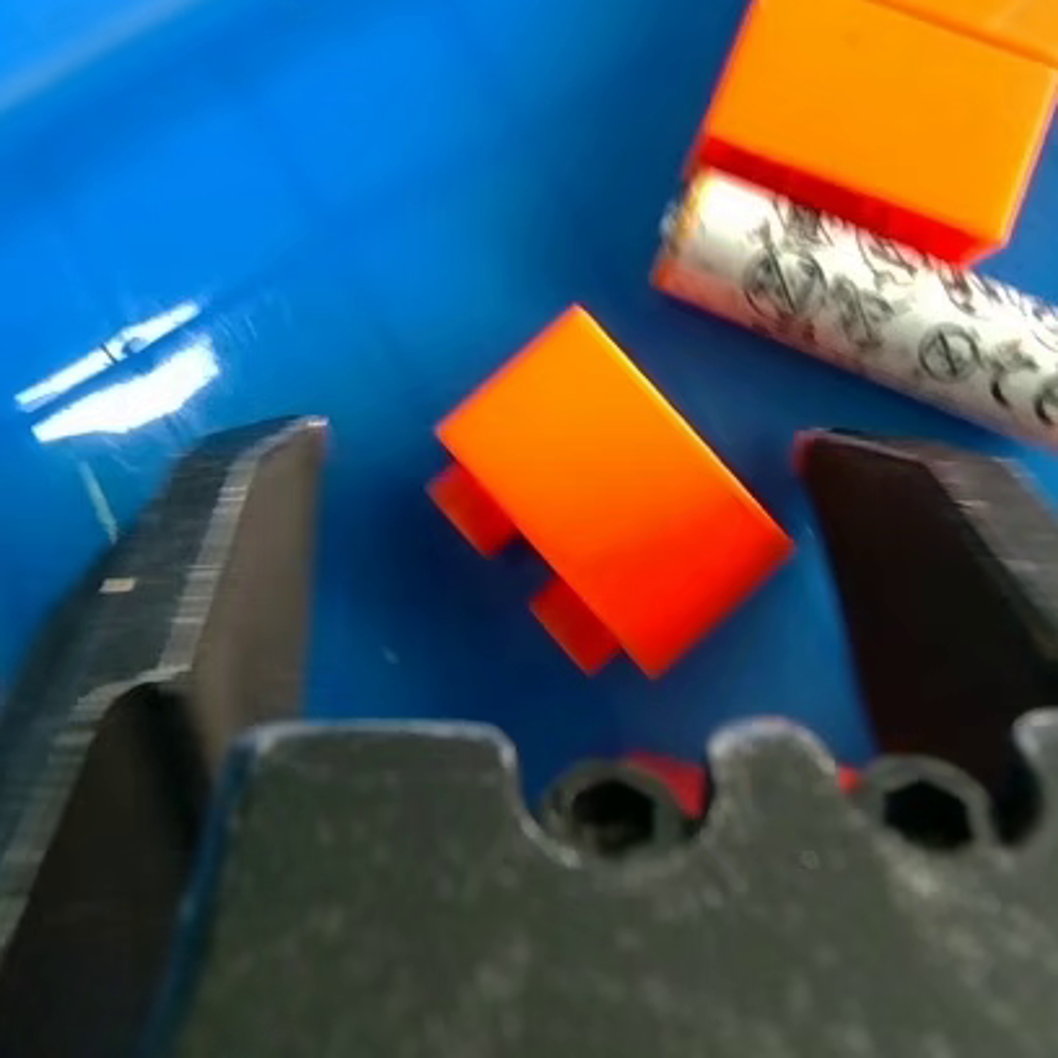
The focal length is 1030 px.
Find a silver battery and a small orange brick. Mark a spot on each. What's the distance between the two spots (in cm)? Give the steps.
Silver battery: at (908, 322), depth ≈ 10.0 cm
Small orange brick: at (608, 491), depth ≈ 9.7 cm
Difference across the image ≈ 3.4 cm
Depth difference = 10.0 - 9.7 = 0.3 cm
Straight-line distance = √(difference across the image² + depth difference²) = √(3.4² + 0.3²) = 3.4 cm
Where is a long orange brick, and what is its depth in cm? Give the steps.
Location: (919, 37)
Opposite edges: (726, 61), (1030, 172)
Apparent span = √((1030 - 726)² + (172 - 61)²) = 324 px
True span ≈ 3.1 cm
Distance from the camera = focal length · true span / apparent span = 1030 · 3.1 / 324 = 9.9 cm
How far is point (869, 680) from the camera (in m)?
0.095
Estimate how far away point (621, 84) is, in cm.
12.0
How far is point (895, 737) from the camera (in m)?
0.088
